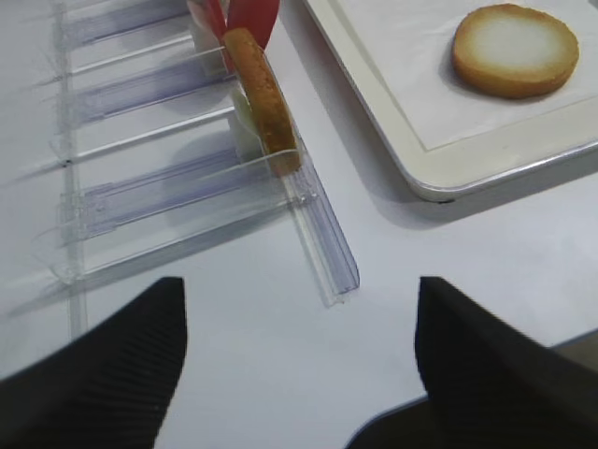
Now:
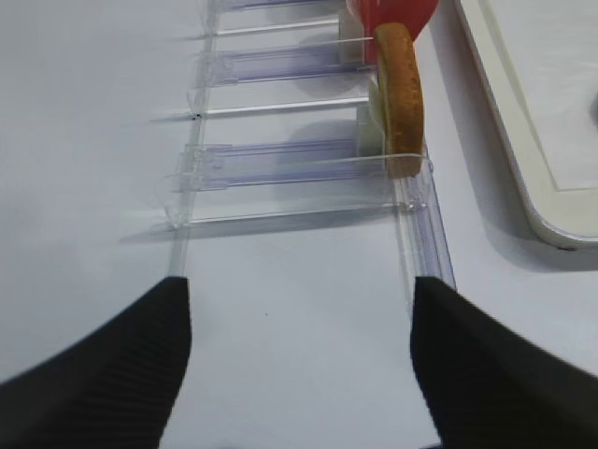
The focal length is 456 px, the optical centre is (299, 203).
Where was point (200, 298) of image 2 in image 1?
hidden
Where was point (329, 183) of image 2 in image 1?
[220, 197]
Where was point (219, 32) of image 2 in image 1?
[73, 70]
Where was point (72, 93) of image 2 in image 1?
out of view
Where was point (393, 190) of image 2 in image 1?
[284, 187]
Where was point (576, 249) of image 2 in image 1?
[454, 199]
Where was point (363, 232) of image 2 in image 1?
[264, 236]
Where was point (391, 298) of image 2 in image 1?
[304, 292]
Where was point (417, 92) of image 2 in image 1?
[273, 90]
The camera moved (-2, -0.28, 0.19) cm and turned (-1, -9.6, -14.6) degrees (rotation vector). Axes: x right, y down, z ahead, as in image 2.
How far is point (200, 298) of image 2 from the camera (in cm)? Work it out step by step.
Match in image 1: hidden, so can't triangulate
Depth ≈ 29.8 cm
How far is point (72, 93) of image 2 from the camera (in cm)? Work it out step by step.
Match in image 1: out of view, so can't triangulate
Depth ≈ 42.3 cm
